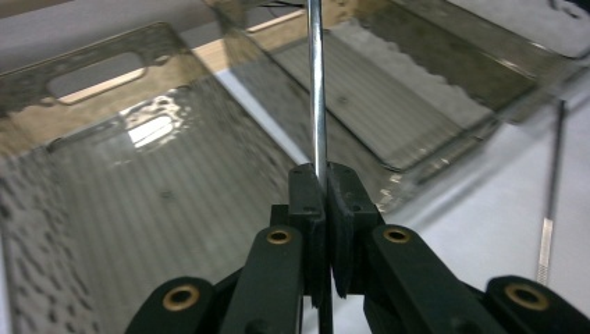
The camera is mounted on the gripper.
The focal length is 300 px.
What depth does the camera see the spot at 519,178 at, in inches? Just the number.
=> 10.4
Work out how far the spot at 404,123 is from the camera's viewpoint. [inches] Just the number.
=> 11.9
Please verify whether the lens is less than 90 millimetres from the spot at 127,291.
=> Nope.
